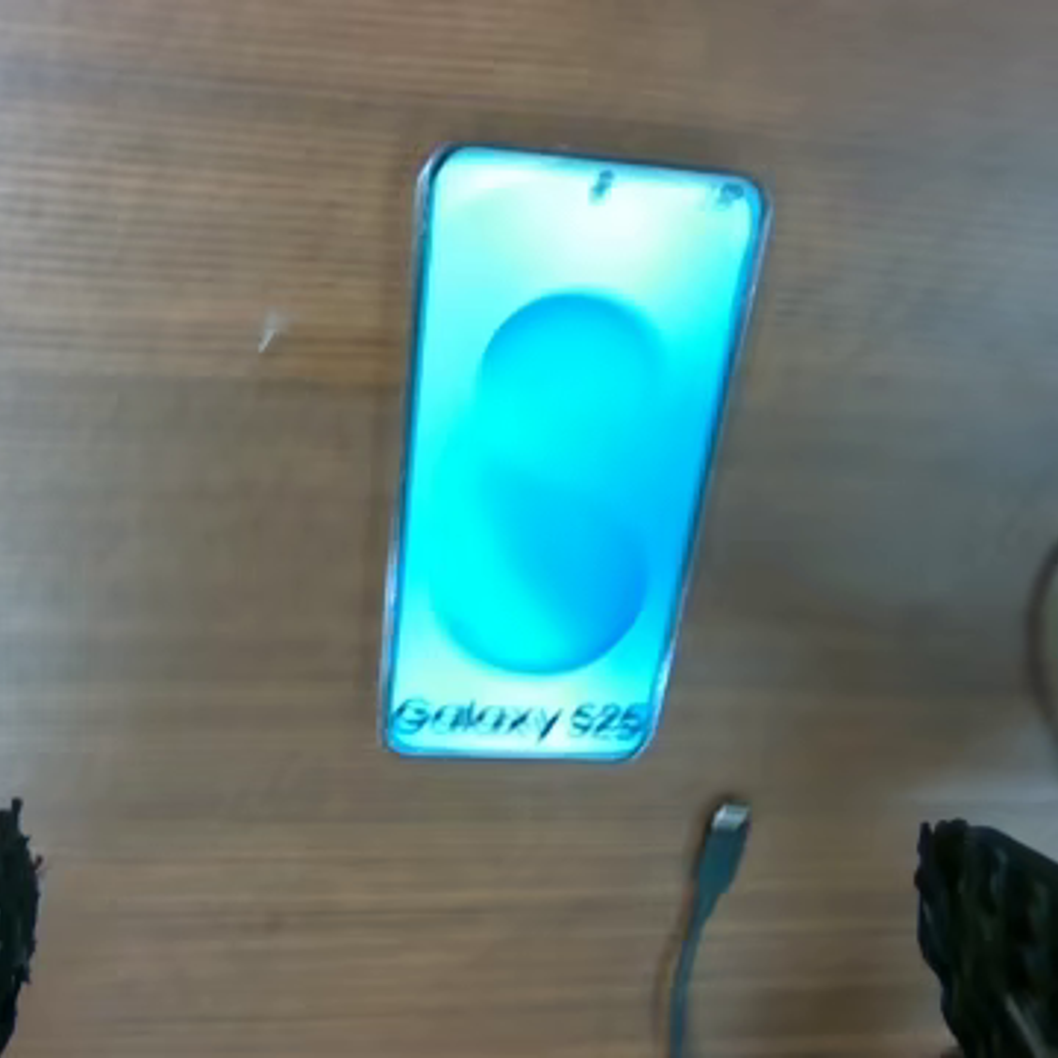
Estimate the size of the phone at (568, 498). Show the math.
Real size ≈ 14.2 cm
Edges: (548, 756), (596, 161)
Size in pixels = √((596 - 548)² + (756 - 161)²) = 597 px
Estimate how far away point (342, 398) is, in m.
0.210
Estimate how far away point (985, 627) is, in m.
0.261
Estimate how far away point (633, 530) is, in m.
0.223
